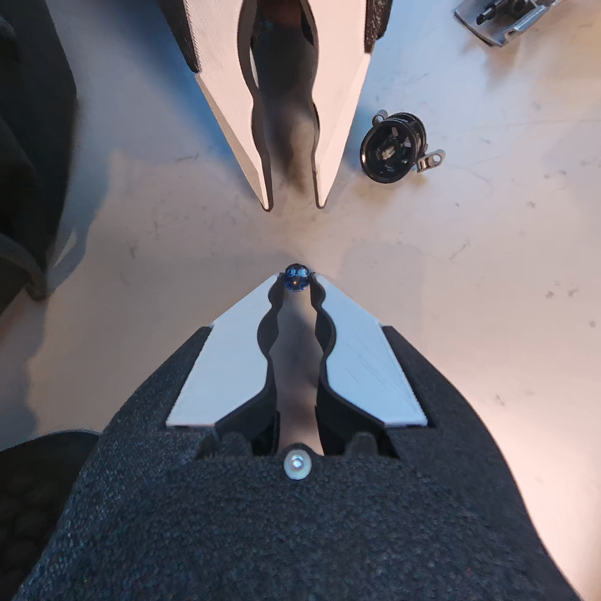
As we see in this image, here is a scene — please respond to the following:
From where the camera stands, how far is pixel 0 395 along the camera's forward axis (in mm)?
160

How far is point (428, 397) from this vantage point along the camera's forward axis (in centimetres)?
6.9

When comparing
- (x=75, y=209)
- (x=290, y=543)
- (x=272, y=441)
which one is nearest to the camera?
(x=290, y=543)

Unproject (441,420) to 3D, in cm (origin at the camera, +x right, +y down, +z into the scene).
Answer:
(3.6, 3.0, 6.4)

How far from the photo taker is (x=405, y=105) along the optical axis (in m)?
0.162

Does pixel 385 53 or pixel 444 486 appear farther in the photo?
pixel 385 53

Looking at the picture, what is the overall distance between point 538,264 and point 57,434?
305 millimetres

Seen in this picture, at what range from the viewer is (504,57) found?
0.161m

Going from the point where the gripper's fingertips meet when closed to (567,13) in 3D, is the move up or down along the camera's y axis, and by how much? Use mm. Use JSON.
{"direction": "up", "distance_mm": 169}

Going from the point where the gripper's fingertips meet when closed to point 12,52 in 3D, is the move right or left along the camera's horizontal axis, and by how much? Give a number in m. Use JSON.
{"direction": "left", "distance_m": 0.165}

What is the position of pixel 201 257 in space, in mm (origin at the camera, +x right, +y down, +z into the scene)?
(-63, -28, 161)

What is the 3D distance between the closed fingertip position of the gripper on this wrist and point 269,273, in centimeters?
2.0

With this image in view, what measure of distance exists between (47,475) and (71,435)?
0.020 meters

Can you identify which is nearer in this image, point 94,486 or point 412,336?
point 94,486

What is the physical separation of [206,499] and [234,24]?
0.155 meters

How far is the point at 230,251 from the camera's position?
16.1 centimetres

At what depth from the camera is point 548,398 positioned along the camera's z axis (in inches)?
5.56

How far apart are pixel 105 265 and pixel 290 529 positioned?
0.185m

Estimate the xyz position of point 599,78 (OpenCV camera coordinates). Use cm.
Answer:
(18.5, -13.8, 15.6)

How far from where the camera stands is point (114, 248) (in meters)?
0.165

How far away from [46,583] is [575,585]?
0.755ft

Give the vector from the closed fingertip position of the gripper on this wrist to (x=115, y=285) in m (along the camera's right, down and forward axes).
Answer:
(-0.120, 0.005, 0.010)

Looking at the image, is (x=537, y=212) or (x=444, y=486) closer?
(x=444, y=486)

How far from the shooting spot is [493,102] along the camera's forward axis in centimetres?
15.9

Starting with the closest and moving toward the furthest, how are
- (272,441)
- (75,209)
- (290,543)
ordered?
(290,543) → (272,441) → (75,209)

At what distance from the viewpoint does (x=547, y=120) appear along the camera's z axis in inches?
6.13

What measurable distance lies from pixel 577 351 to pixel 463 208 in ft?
0.339
